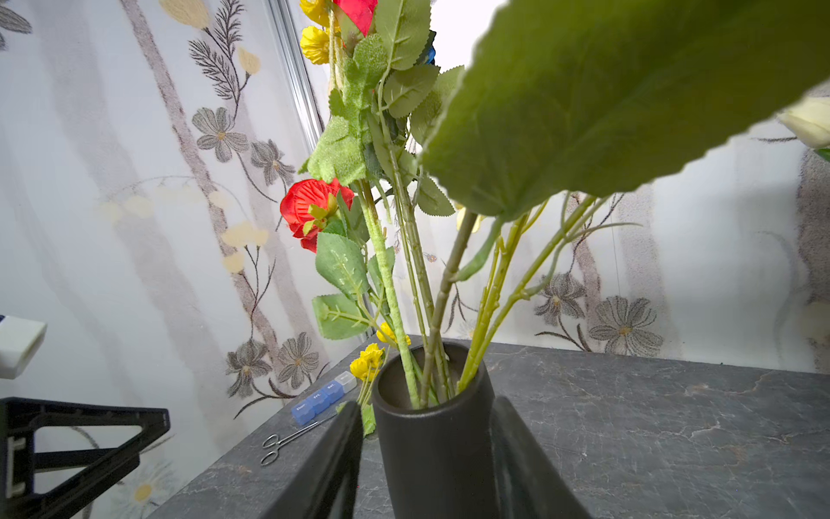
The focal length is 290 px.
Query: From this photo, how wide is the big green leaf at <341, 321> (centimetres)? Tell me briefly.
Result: Probably around 3.0 centimeters.
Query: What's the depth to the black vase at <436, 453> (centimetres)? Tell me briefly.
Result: Around 15.4 centimeters.
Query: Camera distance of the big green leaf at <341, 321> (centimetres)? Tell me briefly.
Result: Estimated at 21.6 centimeters.
